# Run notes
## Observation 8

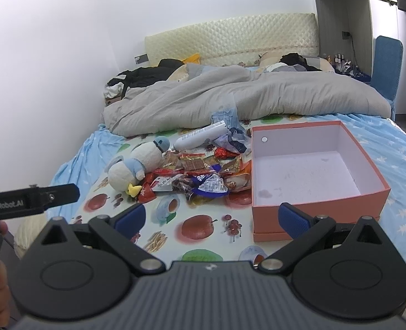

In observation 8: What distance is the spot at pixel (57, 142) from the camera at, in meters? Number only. 1.33
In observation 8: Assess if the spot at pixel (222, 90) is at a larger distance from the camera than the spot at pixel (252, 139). Yes
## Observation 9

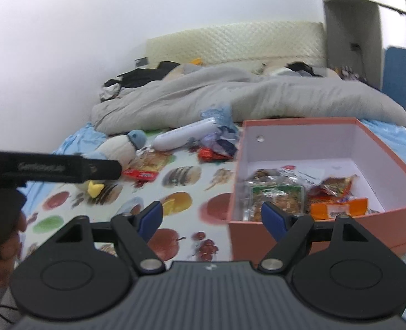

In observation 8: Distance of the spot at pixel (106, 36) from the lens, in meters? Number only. 1.86
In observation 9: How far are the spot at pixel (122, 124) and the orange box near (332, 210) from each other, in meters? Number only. 0.85
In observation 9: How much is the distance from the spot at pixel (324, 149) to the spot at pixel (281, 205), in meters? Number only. 0.27
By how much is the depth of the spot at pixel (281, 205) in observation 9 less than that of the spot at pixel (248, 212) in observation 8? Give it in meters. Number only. 0.19
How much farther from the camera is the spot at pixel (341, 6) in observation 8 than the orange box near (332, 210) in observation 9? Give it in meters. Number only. 0.97
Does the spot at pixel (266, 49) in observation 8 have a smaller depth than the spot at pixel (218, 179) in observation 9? No
